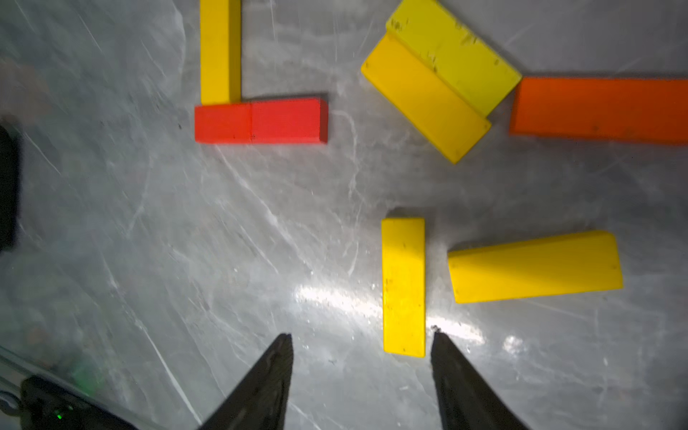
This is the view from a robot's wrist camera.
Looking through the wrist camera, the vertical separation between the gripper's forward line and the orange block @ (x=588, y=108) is 3.0 inches up.
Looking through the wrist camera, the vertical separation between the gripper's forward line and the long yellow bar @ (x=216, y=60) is 4.1 inches up.
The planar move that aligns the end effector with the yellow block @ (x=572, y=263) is 5.0 inches to the right and 0.0 inches up.
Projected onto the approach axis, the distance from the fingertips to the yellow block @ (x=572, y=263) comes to 2.0 inches.
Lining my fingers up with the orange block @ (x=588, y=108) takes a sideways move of 5.2 inches to the right.
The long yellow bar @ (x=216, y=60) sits 7.8 inches from the camera.
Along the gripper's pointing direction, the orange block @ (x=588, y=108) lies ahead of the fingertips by 3.2 inches.
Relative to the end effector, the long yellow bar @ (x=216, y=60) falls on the left.
